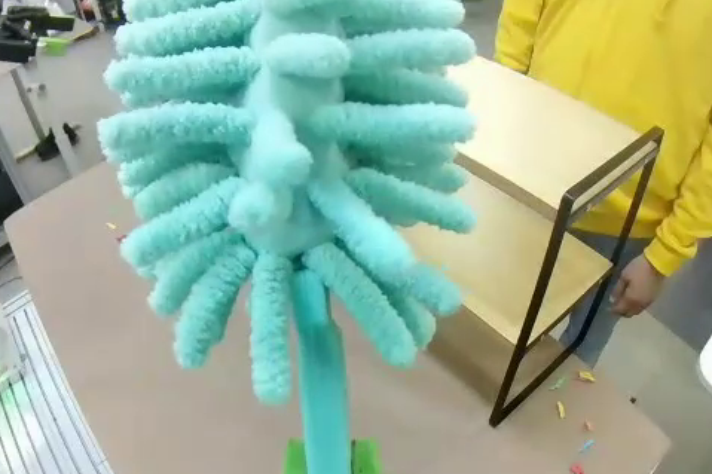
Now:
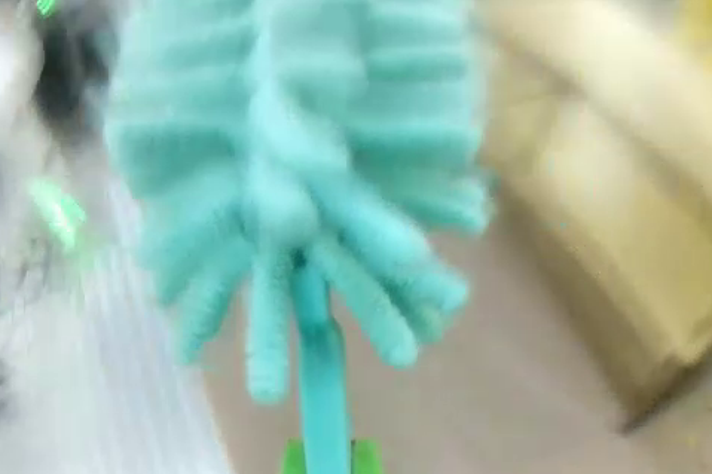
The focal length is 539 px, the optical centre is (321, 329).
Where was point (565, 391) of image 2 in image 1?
[431, 404]
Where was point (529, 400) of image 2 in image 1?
[401, 420]
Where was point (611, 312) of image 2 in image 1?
[459, 326]
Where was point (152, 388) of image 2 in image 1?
out of view
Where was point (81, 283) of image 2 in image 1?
out of view
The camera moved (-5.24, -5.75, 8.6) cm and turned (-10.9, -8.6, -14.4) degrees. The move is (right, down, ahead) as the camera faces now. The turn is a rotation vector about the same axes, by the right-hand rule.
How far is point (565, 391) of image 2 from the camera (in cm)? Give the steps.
Match in image 1: (431, 404)
Lens distortion: too large to triangulate
Depth by eye ≈ 58.1 cm
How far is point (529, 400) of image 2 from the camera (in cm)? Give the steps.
Match in image 1: (401, 420)
Lens distortion: too large to triangulate
Depth by eye ≈ 58.1 cm
